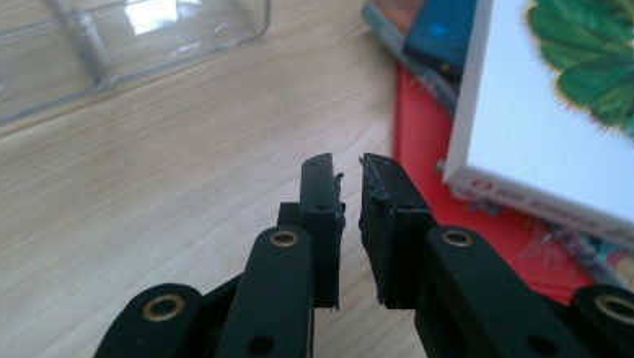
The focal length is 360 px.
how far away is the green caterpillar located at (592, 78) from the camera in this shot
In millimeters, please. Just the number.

132

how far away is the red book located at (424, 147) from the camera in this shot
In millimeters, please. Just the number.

150

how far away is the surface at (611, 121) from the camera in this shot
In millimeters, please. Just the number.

126

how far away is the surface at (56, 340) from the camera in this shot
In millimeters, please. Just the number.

115

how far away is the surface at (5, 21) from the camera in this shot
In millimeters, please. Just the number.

161

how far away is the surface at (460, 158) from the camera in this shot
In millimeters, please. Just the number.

120

